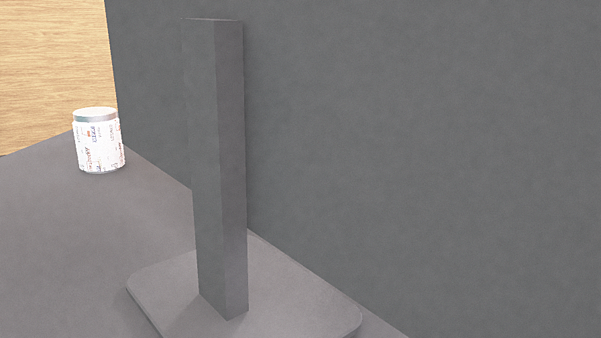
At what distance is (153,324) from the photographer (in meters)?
0.402

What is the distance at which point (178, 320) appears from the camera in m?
0.405

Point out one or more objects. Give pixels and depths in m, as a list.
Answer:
- jar (98, 139): 0.755 m

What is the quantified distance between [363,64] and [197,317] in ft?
0.962

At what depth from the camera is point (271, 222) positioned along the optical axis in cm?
35.8

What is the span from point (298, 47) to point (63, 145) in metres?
0.829

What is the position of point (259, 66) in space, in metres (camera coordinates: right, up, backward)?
(-0.031, 0.078, -0.325)

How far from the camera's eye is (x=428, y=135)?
8.80 inches

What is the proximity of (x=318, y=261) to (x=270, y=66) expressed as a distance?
15.0cm

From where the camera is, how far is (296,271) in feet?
1.596

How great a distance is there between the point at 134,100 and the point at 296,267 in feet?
0.967

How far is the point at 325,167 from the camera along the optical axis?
291 millimetres

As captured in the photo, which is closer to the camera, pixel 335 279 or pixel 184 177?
pixel 335 279

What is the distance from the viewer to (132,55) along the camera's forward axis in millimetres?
521

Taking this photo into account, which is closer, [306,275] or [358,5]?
[358,5]

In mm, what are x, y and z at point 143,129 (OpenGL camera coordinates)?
(-201, 50, -546)

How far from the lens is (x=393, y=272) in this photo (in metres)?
0.263

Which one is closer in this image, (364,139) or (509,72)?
(509,72)
